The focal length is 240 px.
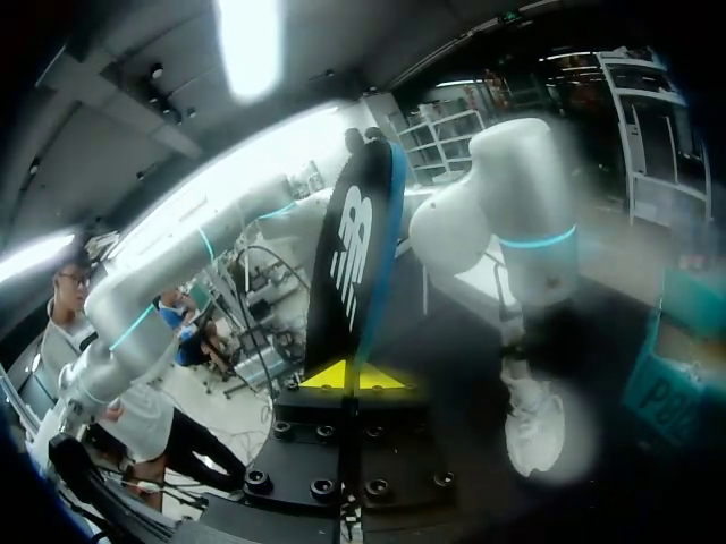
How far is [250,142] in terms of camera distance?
12.114 ft

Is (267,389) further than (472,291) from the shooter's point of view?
Yes

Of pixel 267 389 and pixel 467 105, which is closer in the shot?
pixel 267 389

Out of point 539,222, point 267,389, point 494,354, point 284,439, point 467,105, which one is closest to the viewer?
point 284,439

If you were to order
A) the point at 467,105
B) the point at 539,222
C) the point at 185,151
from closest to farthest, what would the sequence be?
the point at 539,222 < the point at 185,151 < the point at 467,105

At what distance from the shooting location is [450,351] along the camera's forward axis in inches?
22.05

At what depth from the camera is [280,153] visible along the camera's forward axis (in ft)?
12.84

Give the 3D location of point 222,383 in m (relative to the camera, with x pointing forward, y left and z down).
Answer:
(2.129, 1.452, 1.207)

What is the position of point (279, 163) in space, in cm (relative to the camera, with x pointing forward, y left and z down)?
(394.9, 140.8, -202.7)

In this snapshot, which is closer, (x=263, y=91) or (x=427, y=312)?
(x=427, y=312)

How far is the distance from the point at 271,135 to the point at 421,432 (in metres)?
4.83

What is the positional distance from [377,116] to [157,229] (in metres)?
5.00

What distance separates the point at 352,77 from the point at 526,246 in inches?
217.70

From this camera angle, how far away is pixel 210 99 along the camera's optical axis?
245.4 cm

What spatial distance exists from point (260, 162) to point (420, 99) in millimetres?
3509

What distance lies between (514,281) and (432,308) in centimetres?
52.7

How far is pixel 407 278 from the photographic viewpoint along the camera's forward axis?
3.146 feet

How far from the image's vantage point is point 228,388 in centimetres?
202.0

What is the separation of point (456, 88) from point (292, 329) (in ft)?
16.15

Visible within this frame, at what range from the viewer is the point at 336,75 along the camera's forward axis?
369.7 cm

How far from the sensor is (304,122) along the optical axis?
3879mm

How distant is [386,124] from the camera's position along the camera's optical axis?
427.6 cm

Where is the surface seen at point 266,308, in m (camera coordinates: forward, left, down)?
(2.317, 0.919, 0.364)
